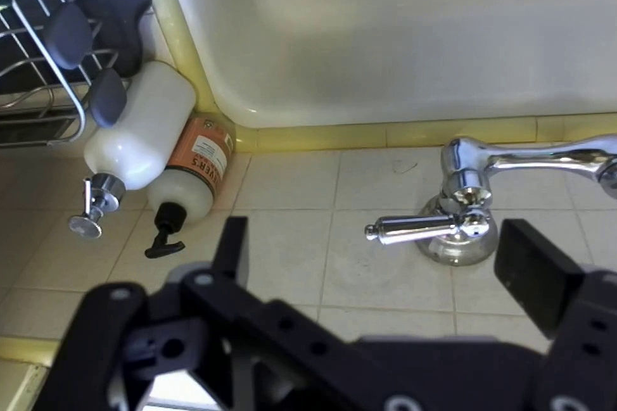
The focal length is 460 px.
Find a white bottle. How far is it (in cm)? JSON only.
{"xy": [130, 147], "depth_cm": 41.3}
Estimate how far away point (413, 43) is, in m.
0.557
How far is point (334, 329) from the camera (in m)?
0.382
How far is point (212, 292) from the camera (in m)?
0.110
